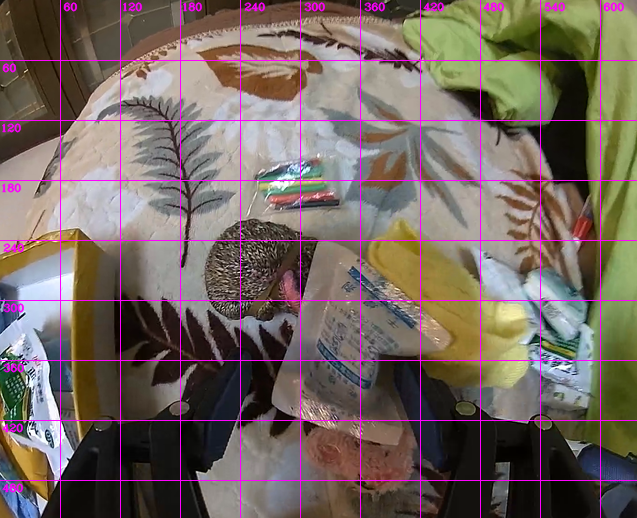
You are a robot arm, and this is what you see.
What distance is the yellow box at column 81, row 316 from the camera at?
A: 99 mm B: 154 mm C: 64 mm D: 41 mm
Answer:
A: 99 mm
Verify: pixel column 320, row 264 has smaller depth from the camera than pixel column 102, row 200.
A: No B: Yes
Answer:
B: Yes
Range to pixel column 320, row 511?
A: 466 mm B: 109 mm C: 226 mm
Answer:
B: 109 mm
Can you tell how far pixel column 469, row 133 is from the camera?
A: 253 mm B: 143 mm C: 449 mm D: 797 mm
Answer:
A: 253 mm
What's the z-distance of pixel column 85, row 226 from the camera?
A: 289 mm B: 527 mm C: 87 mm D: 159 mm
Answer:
D: 159 mm
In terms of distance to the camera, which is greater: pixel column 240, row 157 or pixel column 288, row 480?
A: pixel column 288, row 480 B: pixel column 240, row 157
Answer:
B: pixel column 240, row 157
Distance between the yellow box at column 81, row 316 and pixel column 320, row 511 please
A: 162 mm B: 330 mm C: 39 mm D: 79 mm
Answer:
A: 162 mm
